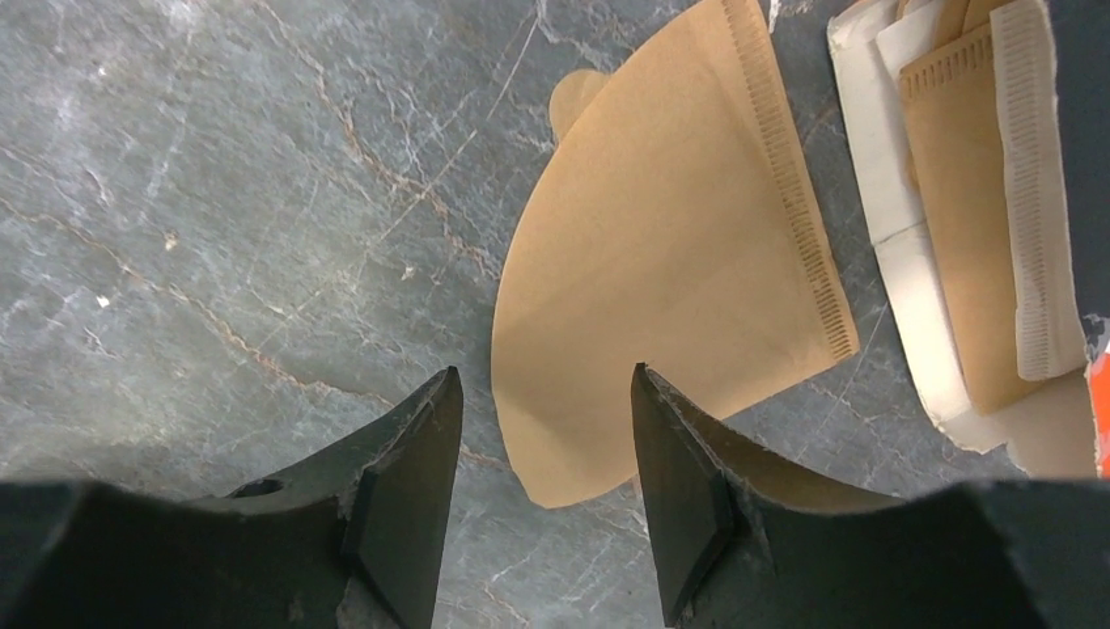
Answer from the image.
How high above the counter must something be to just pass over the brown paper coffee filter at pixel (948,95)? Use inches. 0.7
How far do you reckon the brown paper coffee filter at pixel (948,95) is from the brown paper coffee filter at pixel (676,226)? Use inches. 2.8
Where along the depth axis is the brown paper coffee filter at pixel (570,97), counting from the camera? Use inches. 5.5
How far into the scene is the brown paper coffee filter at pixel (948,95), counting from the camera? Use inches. 5.4
